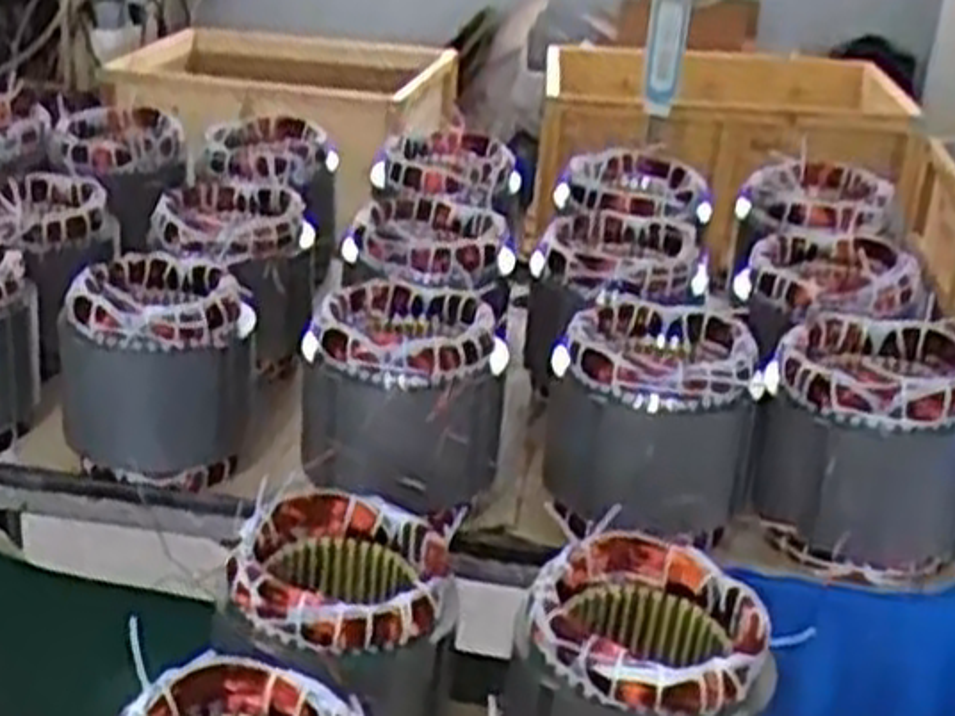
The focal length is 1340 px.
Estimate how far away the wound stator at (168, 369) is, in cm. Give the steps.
Opposite edges: (156, 251), (156, 485)
Actual size ≈ 19.4 cm
Size in pixels = 485 - 251 = 234 px
Depth = focal length * actual size / size in pixels = 1340 * 19.4 / 234 = 111.1 cm
